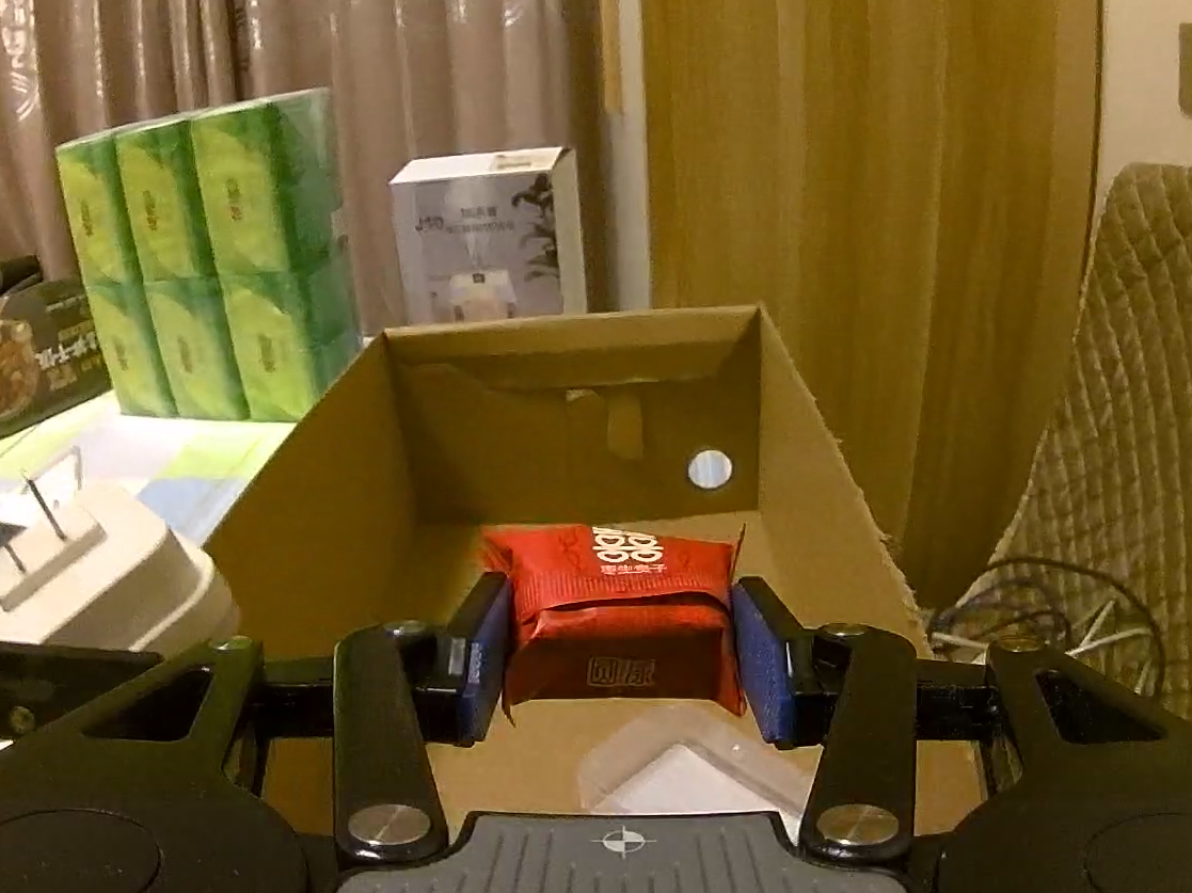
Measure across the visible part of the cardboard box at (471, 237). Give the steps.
Real size ~ 14.9 cm
Endpoints: (397, 244), (581, 228)
Size in pixels = sqrt((581 - 397)**2 + (244 - 228)**2) = 185 px
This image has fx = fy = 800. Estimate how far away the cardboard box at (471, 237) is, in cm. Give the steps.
Distance = focal length * real size / size in pixels = 800 * 14.9 / 185 = 64.4 cm
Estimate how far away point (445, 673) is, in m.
0.101
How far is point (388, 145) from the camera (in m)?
1.488
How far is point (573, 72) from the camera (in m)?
1.441
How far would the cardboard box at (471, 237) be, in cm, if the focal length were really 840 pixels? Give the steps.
Distance = focal length * real size / size in pixels = 840 * 14.9 / 185 = 67.7 cm
